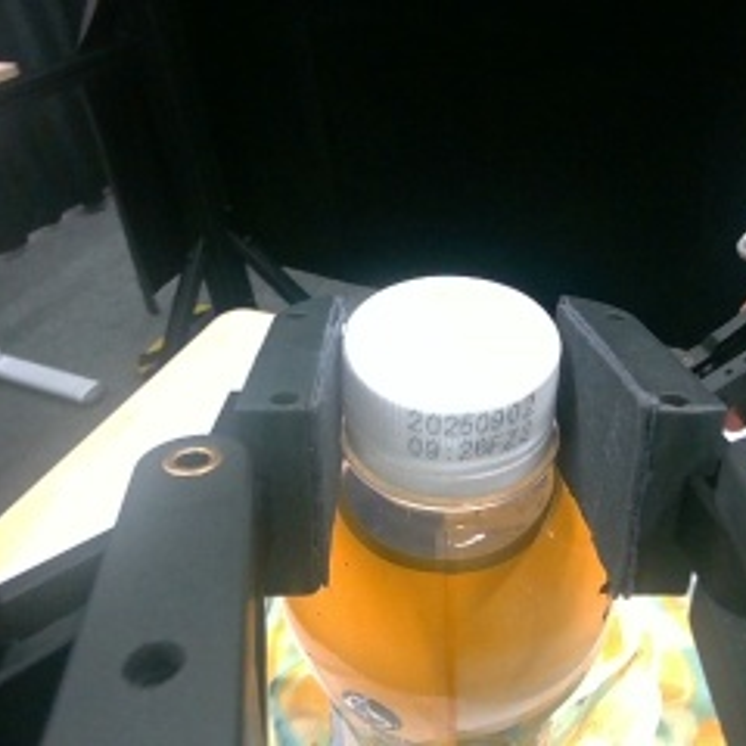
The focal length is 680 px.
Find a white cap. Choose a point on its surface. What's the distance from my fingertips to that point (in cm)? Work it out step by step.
Where the fingertips would meet: pixel (433, 344), depth: about 10.8 cm
White cap: pixel (452, 340), depth: about 10.4 cm
Forward = object depth - fingertip depth = 10.4 - 10.8 = -0.4 cm
Right of the fingertips: about 0.3 cm
Down from the fingertips: about 0.0 cm
Straight-line distance = sqrt(forward^2 + right^2 + down^2) = sqrt((-0.4)^2 + 0.3^2 + 0.0^2) = 0.5 cm
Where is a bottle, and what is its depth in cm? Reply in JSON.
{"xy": [446, 629], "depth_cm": 10.8}
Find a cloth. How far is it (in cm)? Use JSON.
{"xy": [638, 704], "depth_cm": 25.4}
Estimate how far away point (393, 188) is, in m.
1.350
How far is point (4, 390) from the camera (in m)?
1.698
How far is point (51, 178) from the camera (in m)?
2.334
